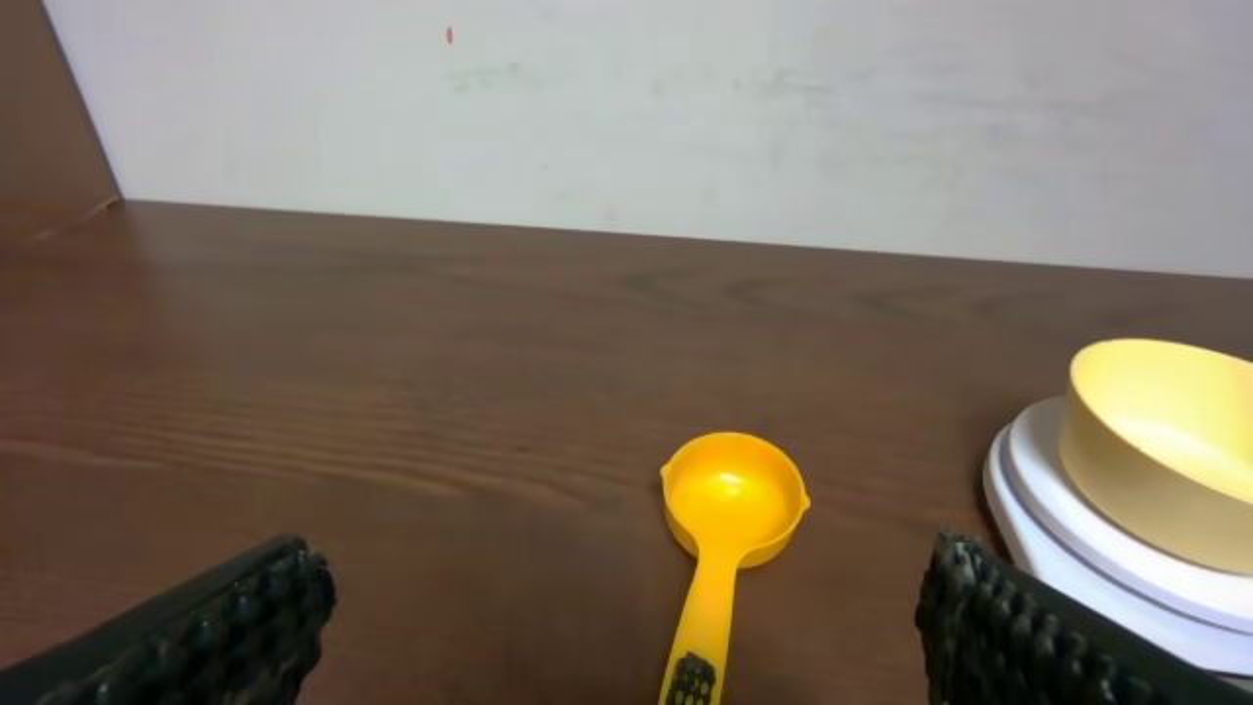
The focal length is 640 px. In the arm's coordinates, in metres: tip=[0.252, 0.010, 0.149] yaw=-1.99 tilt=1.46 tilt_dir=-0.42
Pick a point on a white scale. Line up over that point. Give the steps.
White scale: pixel (1181, 604)
Going straight down, the gripper lands: below the picture
Offset right in the picture: about 0.225 m
Offset up in the picture: about 0.097 m
Picture right, in the arm's axes = (cos(yaw), sin(yaw)) = (cos(-1.99), sin(-1.99)) = (-0.407, -0.913)
Picture up, in the arm's axes = (-sin(yaw), cos(yaw)) = (0.913, -0.407)
Move = offset right * picture right + offset up * picture up = 0.225 * (-0.407, -0.913) + 0.097 * (0.913, -0.407) = (-0.003, -0.245) m
New position = tip + move = (0.252, 0.010) + (-0.003, -0.245) = (0.249, -0.235) m
Length of the move = sqrt((-0.003)^2 + (-0.245)^2) = 0.245 m
Lined up already (within 0.02 m)? 0.245 >= 0.02, so no
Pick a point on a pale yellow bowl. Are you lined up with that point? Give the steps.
Pale yellow bowl: pixel (1160, 394)
Going straight down, the gripper lands: below the picture
Offset right in the picture: about 0.268 m
Offset up in the picture: about 0.193 m
Picture right, in the arm's axes = (cos(yaw), sin(yaw)) = (cos(-1.99), sin(-1.99)) = (-0.407, -0.913)
Picture up, in the arm's axes = (-sin(yaw), cos(yaw)) = (0.913, -0.407)
Move = offset right * picture right + offset up * picture up = 0.268 * (-0.407, -0.913) + 0.193 * (0.913, -0.407) = (0.067, -0.323) m
New position = tip + move = (0.252, 0.010) + (0.067, -0.323) = (0.319, -0.313) m
Length of the move = sqrt(0.067^2 + (-0.323)^2) = 0.330 m
Lined up (within 0.02 m)? 0.330 >= 0.02, so no
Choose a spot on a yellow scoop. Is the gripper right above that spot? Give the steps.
Yellow scoop: pixel (737, 502)
Going straight down, the gripper lands: below the picture
Offset right in the picture: about 0.059 m
Offset up in the picture: about 0.162 m
Picture right, in the arm's axes = (cos(yaw), sin(yaw)) = (cos(-1.99), sin(-1.99)) = (-0.407, -0.913)
Picture up, in the arm's axes = (-sin(yaw), cos(yaw)) = (0.913, -0.407)
Move = offset right * picture right + offset up * picture up = 0.059 * (-0.407, -0.913) + 0.162 * (0.913, -0.407) = (0.124, -0.120) m
New position = tip + move = (0.252, 0.010) + (0.124, -0.120) = (0.376, -0.110) m
Length of the move = sqrt(0.124^2 + (-0.120)^2) = 0.173 m
Lined up (within 0.02 m)? 0.173 >= 0.02, so no
